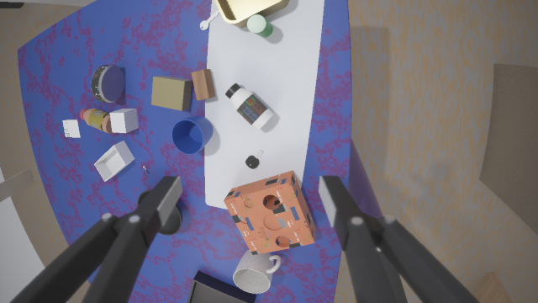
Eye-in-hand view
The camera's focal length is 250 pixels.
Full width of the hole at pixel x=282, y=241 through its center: 3 cm
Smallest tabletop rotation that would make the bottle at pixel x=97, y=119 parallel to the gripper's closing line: 15°
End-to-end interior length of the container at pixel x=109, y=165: 11 cm
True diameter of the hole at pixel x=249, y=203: 2 cm
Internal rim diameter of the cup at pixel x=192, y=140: 7 cm
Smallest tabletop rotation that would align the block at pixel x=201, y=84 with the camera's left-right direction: 80°
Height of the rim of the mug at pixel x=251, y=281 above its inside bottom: 8 cm
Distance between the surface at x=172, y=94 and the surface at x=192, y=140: 11 cm
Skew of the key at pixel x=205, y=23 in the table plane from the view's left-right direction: 48°
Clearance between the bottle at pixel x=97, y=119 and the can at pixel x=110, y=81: 4 cm
